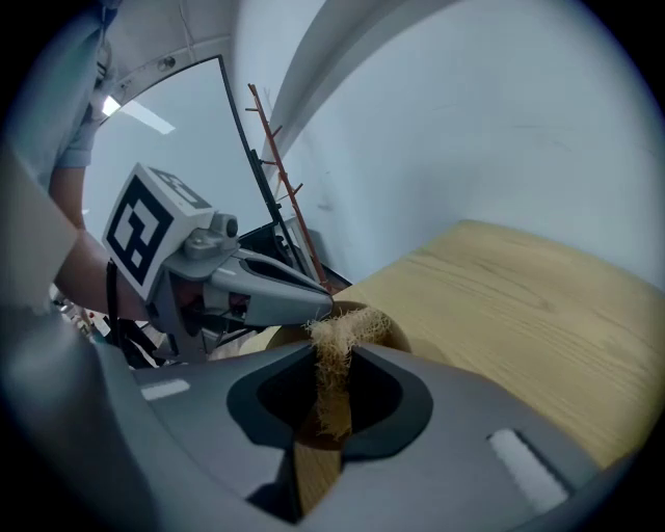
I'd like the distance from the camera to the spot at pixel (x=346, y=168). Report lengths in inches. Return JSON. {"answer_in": 27.1}
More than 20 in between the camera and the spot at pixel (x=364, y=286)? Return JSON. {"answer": false}
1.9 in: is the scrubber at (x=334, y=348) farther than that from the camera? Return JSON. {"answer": true}
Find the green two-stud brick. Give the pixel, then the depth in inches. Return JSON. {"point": null, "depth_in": null}
